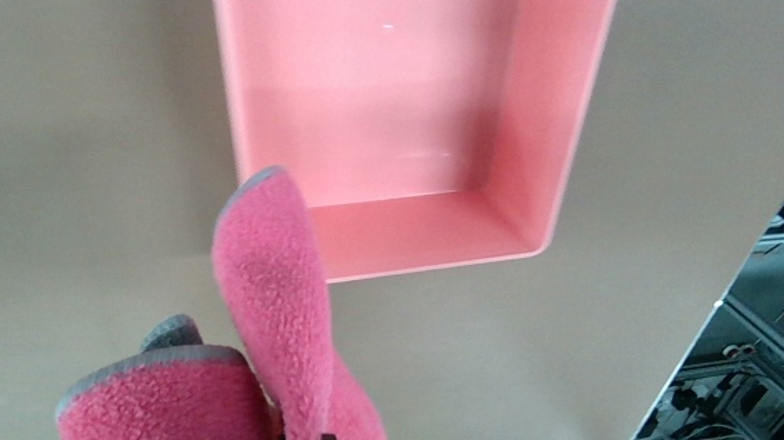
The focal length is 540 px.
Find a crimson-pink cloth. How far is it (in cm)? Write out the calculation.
Pixel: (267, 261)
Edge pixels: (249, 354), (331, 326)
Size in pixels = sqrt((331 - 249)^2 + (354 - 326)^2) = 87 px
Actual size ≈ 2.5 cm
Depth = focal length * actual size / size in pixels = 540 * 2.5 / 87 = 15.5 cm
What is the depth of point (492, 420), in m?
0.761
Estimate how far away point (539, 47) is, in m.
0.407
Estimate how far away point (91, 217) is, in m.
0.450
